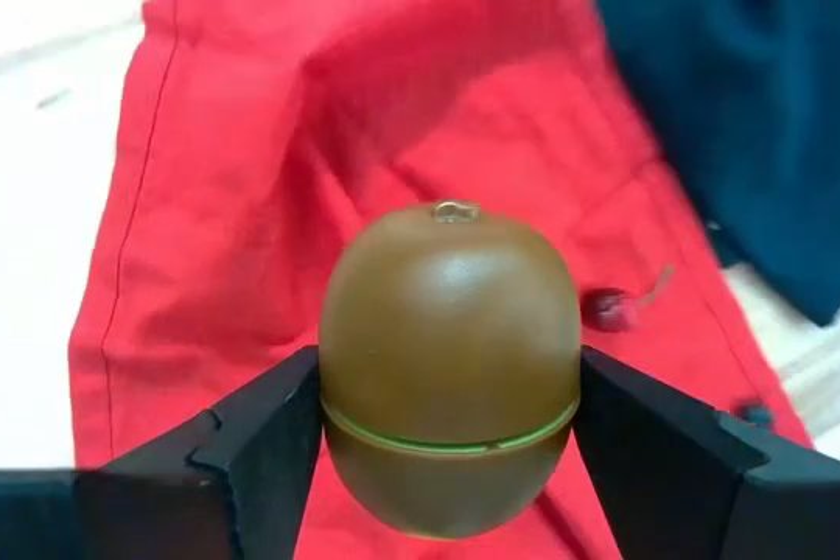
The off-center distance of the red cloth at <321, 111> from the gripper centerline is 43 mm left.
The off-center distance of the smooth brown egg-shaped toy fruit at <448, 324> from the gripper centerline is 4 mm left.
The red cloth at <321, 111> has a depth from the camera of 184 mm.
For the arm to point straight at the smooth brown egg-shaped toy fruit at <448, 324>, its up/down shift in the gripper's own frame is 22 mm up.
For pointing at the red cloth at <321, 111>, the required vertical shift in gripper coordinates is up.
